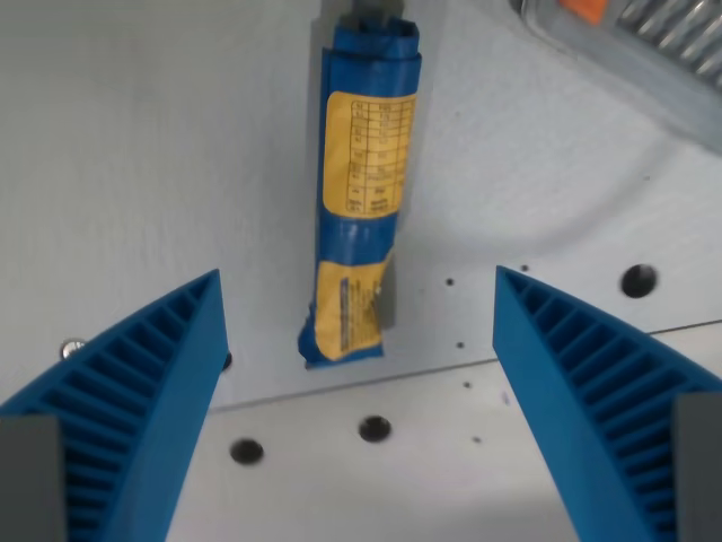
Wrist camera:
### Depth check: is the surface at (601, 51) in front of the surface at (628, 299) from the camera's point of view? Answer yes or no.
yes

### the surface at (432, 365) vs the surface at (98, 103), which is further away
the surface at (432, 365)

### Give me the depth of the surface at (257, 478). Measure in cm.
38.0 centimeters

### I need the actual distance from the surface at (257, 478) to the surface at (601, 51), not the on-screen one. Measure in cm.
27.5 centimeters

